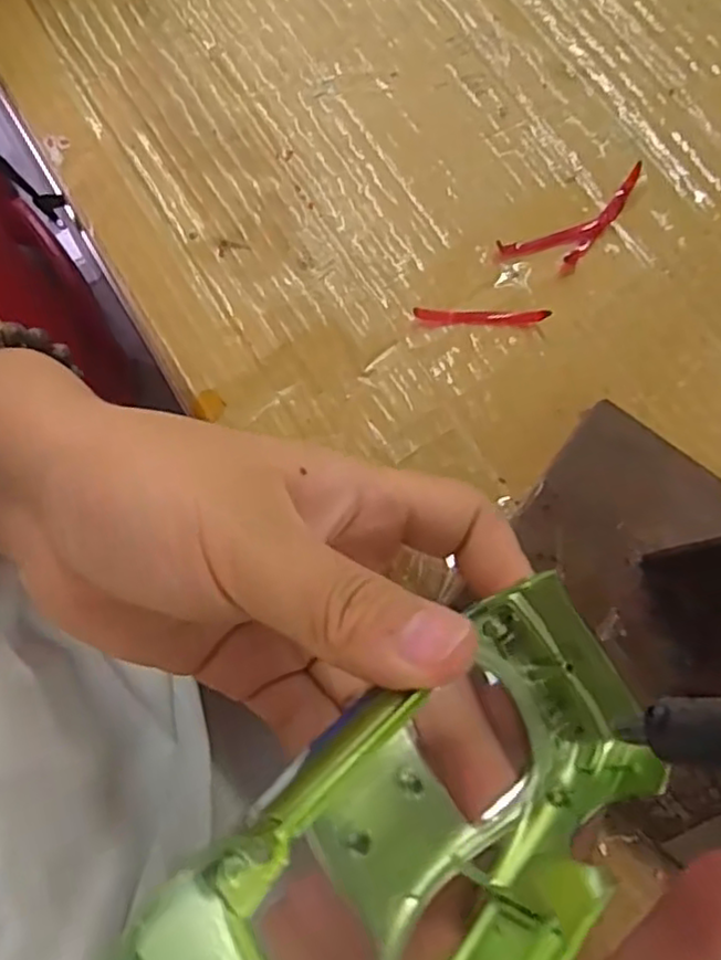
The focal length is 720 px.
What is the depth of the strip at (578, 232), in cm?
25.2
